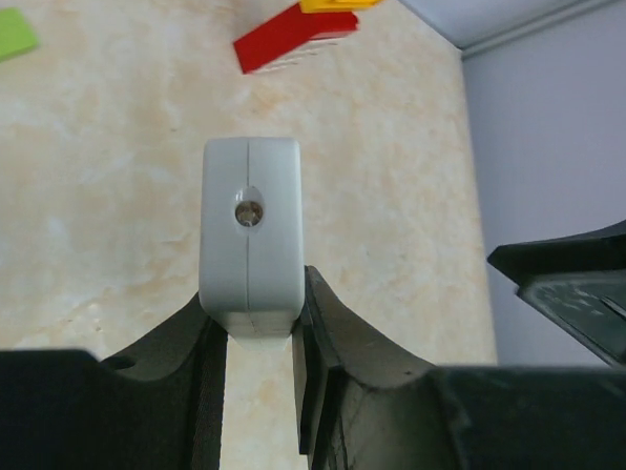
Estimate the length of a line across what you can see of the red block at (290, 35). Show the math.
True span ≈ 9.9 cm
Edge pixels: (240, 61), (334, 13)
Span in the image = √((334 - 240)² + (61 - 13)²) = 106 px
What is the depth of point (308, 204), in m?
0.480
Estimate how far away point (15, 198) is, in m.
0.280
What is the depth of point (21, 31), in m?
0.284
